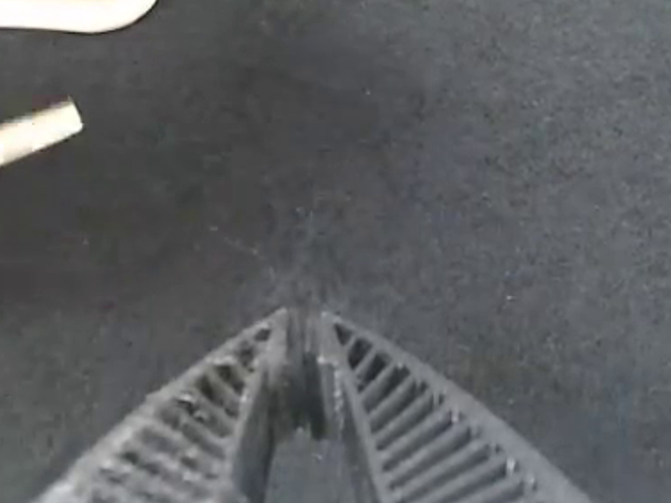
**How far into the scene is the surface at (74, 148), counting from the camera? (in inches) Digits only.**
8.2

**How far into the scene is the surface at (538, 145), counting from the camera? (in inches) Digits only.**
8.1

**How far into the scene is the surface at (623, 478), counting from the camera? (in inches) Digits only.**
6.6

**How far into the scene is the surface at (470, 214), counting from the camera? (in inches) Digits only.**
7.8

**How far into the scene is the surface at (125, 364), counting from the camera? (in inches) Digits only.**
7.2

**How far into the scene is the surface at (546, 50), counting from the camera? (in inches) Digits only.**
8.6

